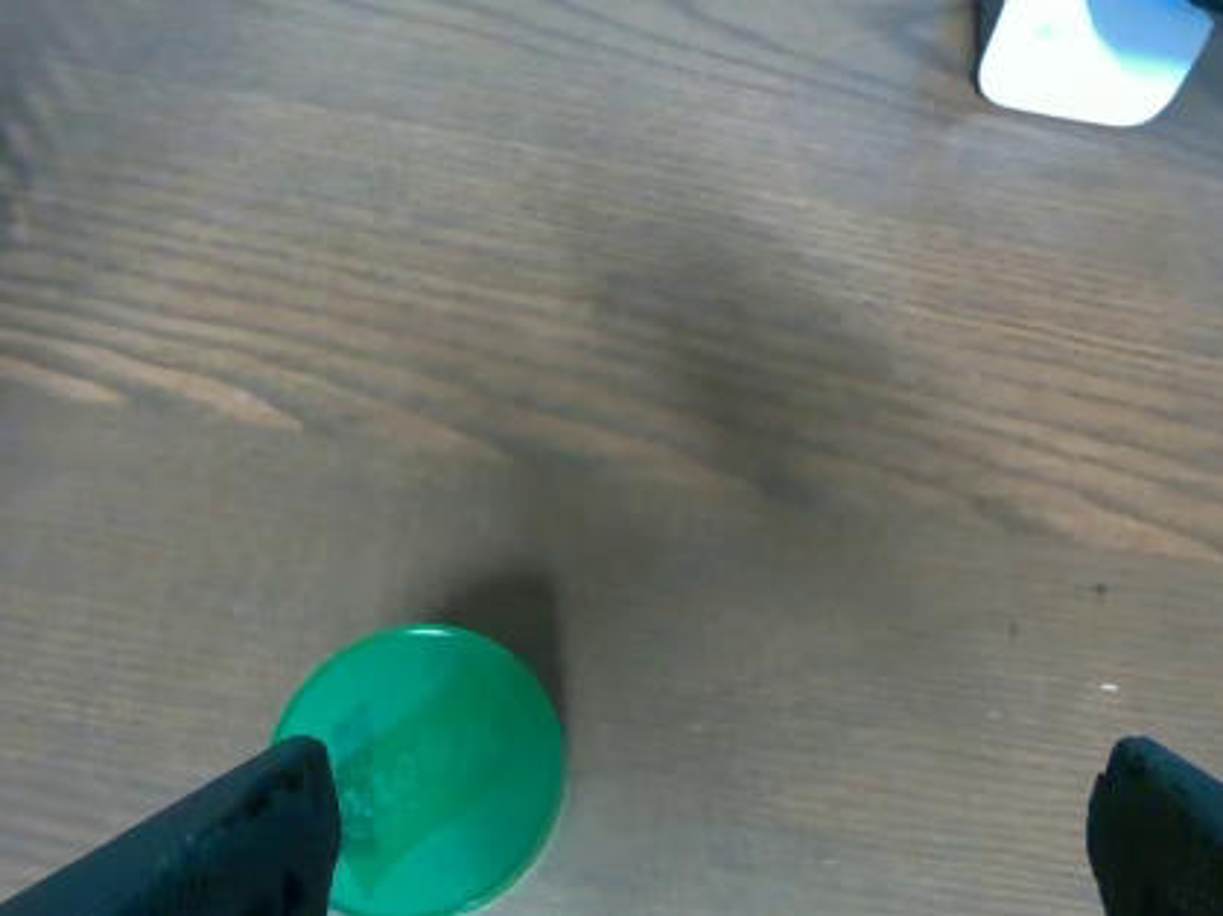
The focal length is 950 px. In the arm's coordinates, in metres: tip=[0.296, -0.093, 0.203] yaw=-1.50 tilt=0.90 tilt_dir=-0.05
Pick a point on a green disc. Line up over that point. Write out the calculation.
Green disc: at (424, 707)
Spot straight below the gripper: (599, 859)
Offset right in the picture ≈ -0.045 m
Offset up in the picture ≈ 0.028 m
Picture right, in the arm's axes = (cos(yaw), sin(yaw)) = (cos(-1.50), sin(-1.50)) = (0.071, -0.997)
Picture up, in the arm's axes = (-sin(yaw), cos(yaw)) = (0.997, 0.071)
Move = offset right × picture right + offset up × picture up = -0.045 × (0.071, -0.997) + 0.028 × (0.997, 0.071) = (0.025, 0.047) m
New position = tip + move = (0.296, -0.093) + (0.025, 0.047) = (0.321, -0.046) m
Distance to move = √(0.025² + 0.047²) = 0.053 m
Lined up before the move (within 0.02 m)? 0.053 ≥ 0.02, so no
